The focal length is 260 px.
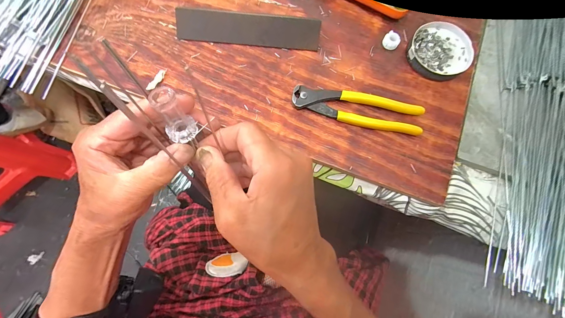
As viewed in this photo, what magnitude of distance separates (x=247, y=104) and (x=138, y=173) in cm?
17.7

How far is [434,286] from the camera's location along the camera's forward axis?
1.893 ft

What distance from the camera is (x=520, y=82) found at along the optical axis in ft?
1.142

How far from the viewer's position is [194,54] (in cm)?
35.2

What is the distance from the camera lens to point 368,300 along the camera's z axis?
0.383 meters

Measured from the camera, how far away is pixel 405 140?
32.8cm

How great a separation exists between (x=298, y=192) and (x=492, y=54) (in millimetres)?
384

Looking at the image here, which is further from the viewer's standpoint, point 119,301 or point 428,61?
point 428,61

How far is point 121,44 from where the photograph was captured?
0.356m

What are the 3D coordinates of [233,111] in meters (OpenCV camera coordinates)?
(-0.063, -0.062, 0.333)

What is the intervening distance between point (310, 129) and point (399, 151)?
11.6cm

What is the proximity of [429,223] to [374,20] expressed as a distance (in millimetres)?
559

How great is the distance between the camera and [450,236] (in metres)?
0.589

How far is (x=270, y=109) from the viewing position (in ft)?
1.098

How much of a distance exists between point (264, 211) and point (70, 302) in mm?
215

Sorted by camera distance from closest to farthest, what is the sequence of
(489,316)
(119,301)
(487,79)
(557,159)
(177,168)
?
(177,168)
(119,301)
(557,159)
(487,79)
(489,316)

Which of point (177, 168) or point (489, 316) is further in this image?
point (489, 316)

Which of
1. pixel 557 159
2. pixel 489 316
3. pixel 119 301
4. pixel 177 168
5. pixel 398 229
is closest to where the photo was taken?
pixel 177 168

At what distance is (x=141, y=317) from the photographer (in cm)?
29.8

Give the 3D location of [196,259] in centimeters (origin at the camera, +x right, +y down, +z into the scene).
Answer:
(-11.9, 14.0, 35.8)

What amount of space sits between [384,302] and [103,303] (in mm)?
756

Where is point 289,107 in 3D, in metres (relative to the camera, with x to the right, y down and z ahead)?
(0.010, -0.068, 0.337)
